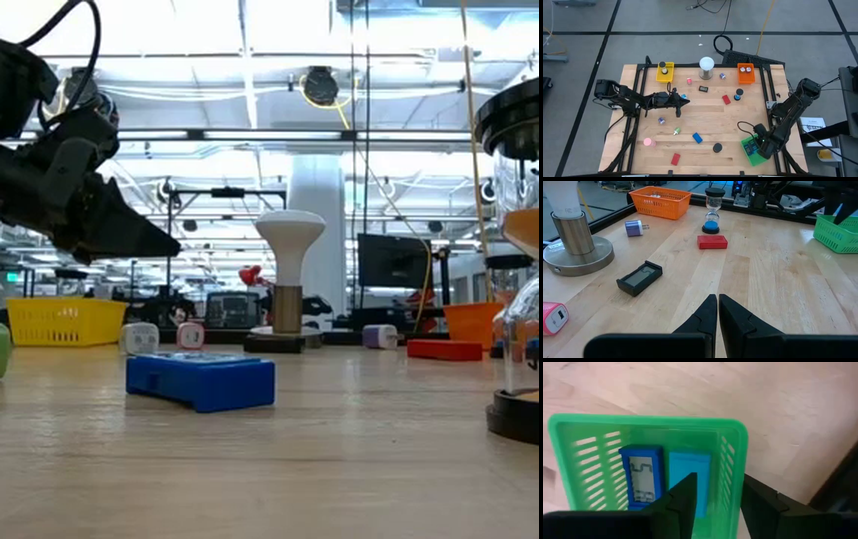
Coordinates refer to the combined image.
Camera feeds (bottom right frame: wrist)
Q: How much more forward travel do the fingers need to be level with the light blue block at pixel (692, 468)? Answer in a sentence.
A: In the pointing direction, the distance still to close between the jaws and the light blue block at pixel (692, 468) is 20 mm.
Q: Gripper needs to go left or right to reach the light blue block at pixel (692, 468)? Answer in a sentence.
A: In the photo, the light blue block at pixel (692, 468) is found to the left of the gripper.
